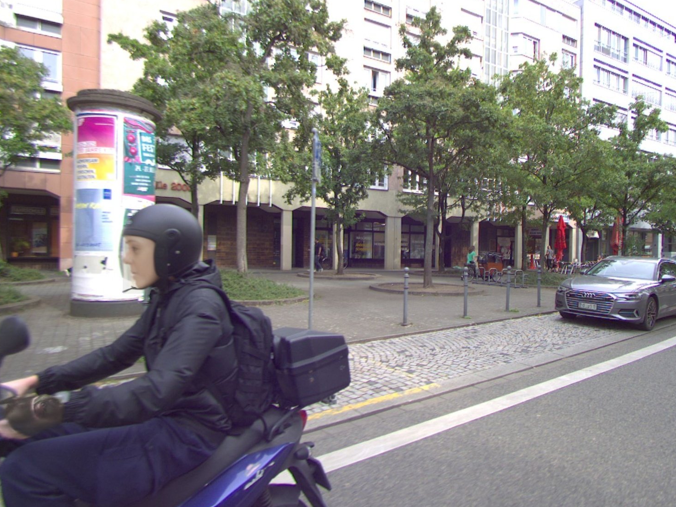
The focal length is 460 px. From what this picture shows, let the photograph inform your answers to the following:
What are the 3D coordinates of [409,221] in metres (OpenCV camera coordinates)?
(4.97, -2.12, 31.27)

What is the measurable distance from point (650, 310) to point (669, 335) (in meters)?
0.67

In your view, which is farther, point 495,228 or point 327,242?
point 495,228

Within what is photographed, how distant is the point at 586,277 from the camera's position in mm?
9490

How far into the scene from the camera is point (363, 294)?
1354 cm

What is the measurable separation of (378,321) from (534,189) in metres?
11.1

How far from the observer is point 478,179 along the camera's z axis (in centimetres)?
2229

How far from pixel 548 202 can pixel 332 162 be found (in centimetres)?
935

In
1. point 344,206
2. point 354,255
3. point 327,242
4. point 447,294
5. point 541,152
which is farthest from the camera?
point 354,255

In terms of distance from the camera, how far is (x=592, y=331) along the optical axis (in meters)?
8.49

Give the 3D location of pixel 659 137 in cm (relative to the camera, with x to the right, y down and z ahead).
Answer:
(3083, -1066, 4152)

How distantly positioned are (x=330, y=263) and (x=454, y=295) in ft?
52.7

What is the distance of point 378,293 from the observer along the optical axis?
45.3 feet

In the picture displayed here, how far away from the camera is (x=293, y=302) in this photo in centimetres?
1139

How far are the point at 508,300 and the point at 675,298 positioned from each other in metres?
3.94

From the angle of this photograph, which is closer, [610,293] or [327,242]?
[610,293]

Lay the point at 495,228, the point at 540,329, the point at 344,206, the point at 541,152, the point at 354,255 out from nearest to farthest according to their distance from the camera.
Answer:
1. the point at 540,329
2. the point at 541,152
3. the point at 344,206
4. the point at 354,255
5. the point at 495,228

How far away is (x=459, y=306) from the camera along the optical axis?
11.1m

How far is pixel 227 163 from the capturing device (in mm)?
14309

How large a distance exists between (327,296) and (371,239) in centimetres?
1776

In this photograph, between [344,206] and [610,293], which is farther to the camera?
[344,206]

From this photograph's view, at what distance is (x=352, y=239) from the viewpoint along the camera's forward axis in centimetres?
3000

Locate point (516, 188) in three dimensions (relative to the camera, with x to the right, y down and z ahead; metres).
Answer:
(8.75, -3.06, 21.76)
